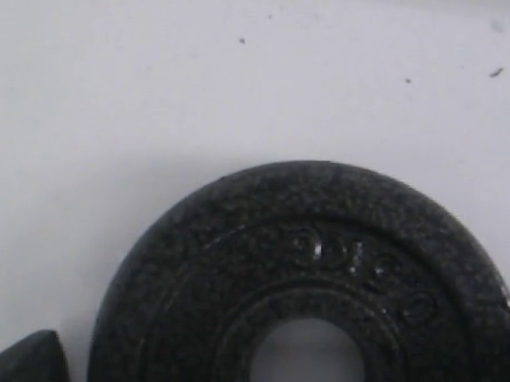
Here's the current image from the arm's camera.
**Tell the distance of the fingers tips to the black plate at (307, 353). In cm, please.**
0.6 cm

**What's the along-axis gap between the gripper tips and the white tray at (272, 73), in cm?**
2.6 cm

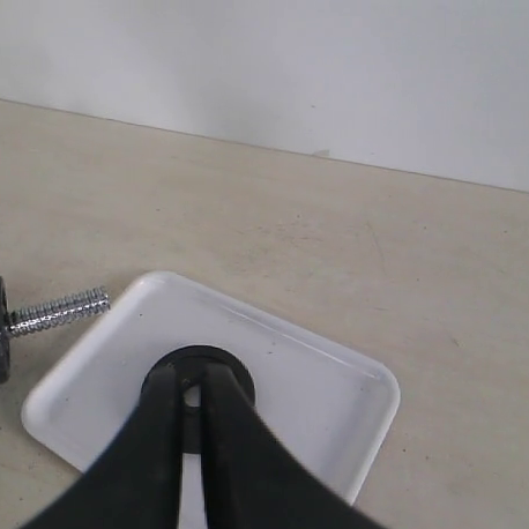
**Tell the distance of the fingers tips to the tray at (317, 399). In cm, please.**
36.0 cm

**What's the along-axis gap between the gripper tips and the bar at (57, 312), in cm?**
34.5 cm

